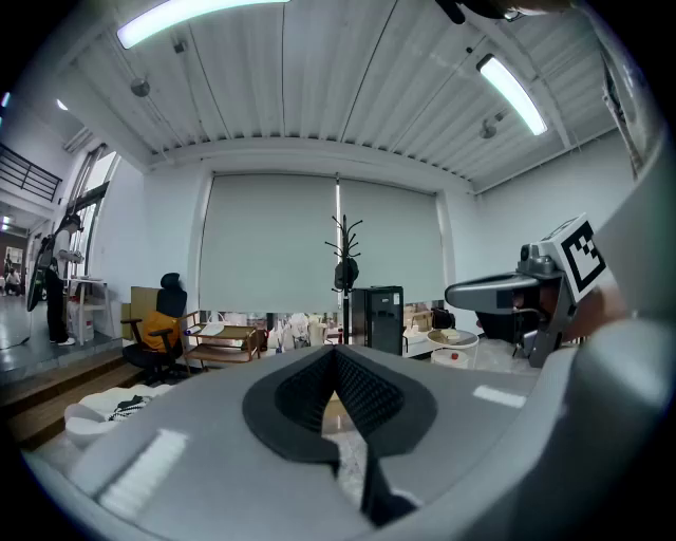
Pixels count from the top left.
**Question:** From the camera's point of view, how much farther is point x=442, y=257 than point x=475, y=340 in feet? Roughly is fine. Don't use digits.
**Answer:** three feet

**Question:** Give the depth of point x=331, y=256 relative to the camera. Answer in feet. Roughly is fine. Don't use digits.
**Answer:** seven feet

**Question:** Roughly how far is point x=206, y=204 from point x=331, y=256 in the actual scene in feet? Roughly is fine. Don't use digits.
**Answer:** six feet

